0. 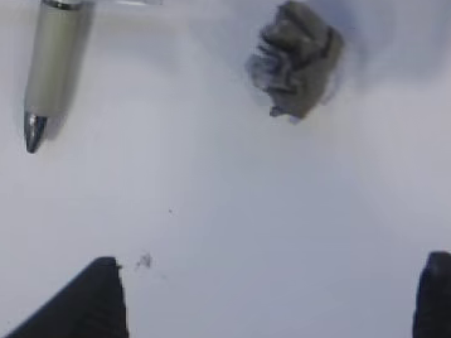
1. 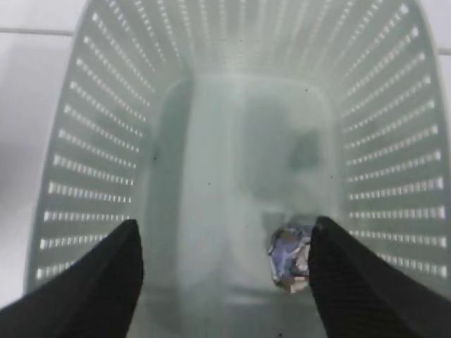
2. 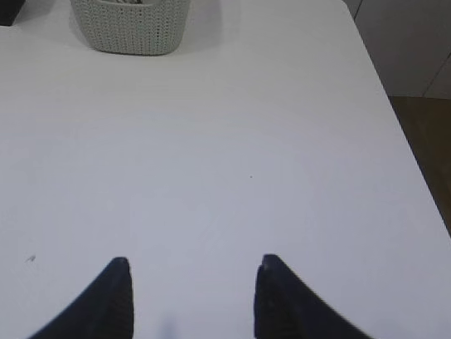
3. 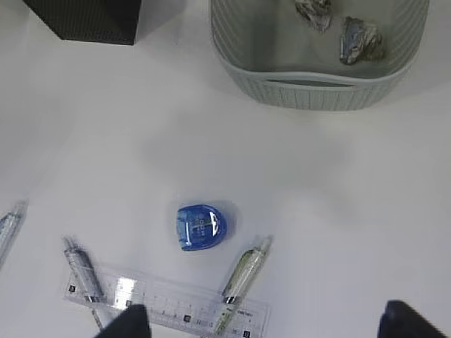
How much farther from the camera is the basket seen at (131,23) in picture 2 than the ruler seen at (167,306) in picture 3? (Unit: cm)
9.4
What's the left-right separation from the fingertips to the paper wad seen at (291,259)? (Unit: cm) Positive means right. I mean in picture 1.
3.9
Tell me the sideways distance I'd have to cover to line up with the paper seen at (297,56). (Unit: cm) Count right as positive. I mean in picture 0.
1.0
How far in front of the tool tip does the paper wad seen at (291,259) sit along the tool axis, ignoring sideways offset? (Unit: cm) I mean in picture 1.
5.4
